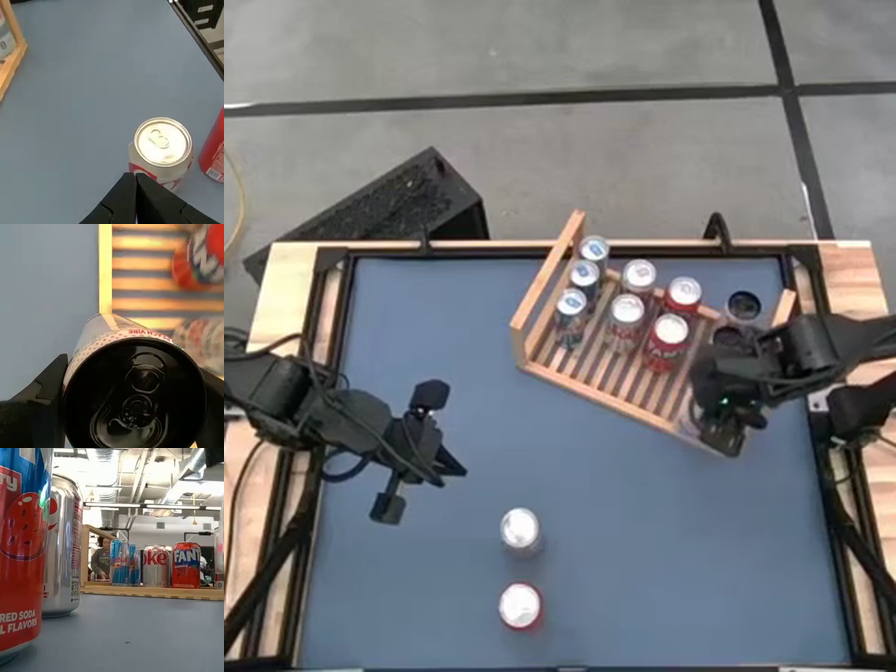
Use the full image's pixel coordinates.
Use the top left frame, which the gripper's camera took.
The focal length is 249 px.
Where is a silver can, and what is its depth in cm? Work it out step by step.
Position in the image: (162, 152)
Endpoints: (134, 136), (190, 164)
Apparent size = √((190 - 134)² + (164 - 136)²) = 63 px
True size ≈ 6.0 cm
Distance = focal length × true size / apparent size = 249 × 6.0 / 63 = 23.7 cm
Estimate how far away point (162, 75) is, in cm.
43.6
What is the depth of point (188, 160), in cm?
23.6
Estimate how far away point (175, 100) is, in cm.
41.0
